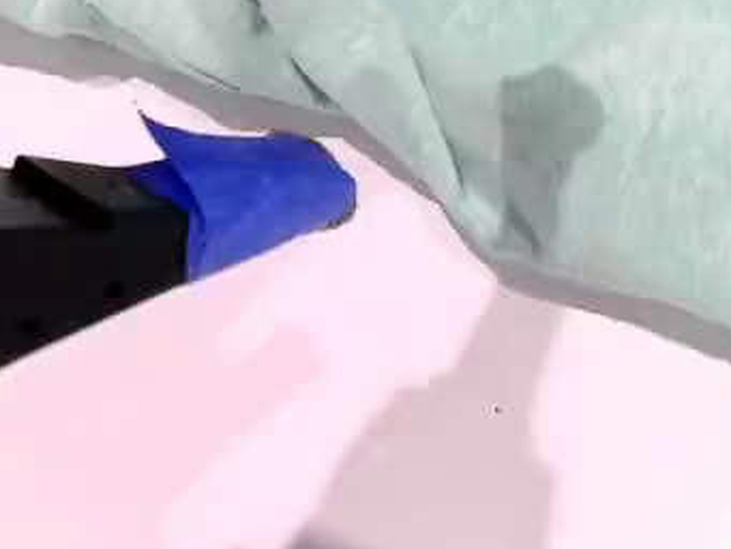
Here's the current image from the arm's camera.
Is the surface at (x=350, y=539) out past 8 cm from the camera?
yep
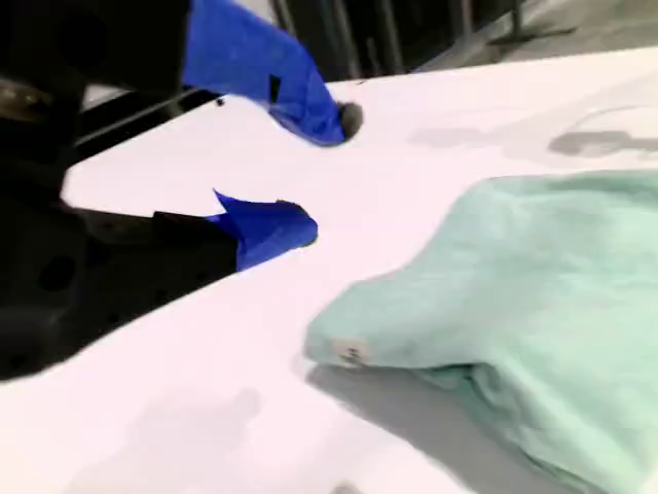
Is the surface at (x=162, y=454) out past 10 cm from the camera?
yep
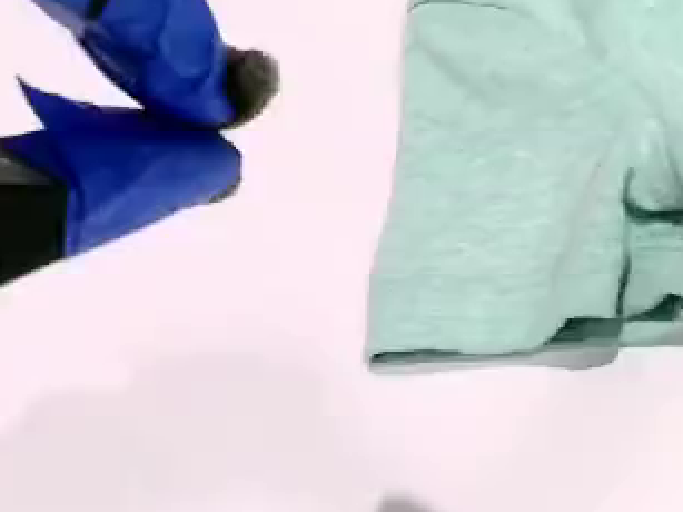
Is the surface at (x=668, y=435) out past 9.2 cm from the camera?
yep
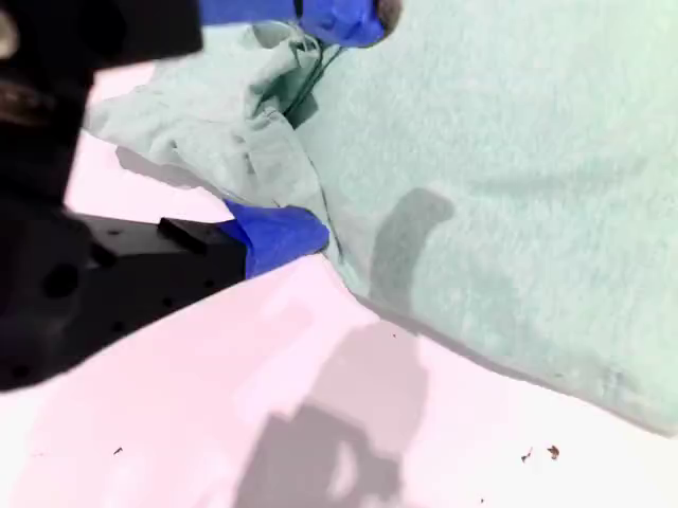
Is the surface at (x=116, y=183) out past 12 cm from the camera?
yep
